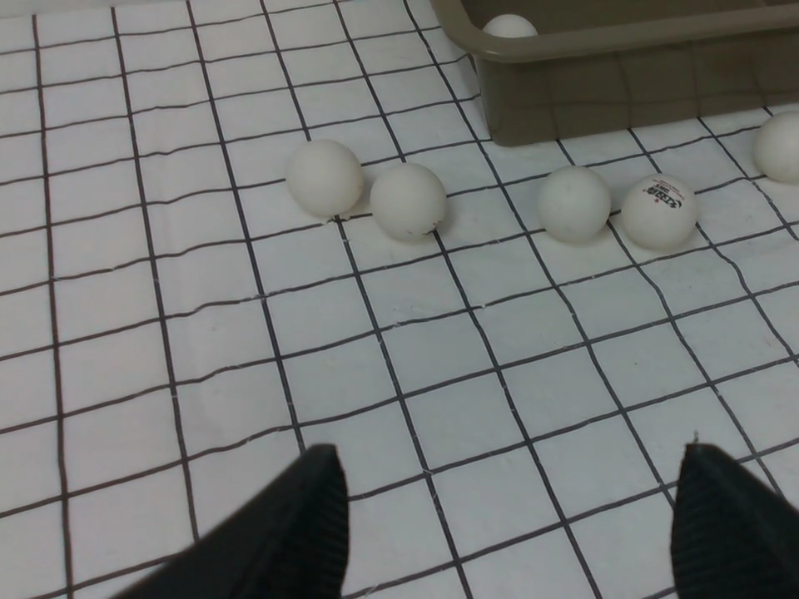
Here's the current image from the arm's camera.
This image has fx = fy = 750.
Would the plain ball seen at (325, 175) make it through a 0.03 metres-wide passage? No
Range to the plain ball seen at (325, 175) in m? The depth is 0.396 metres.
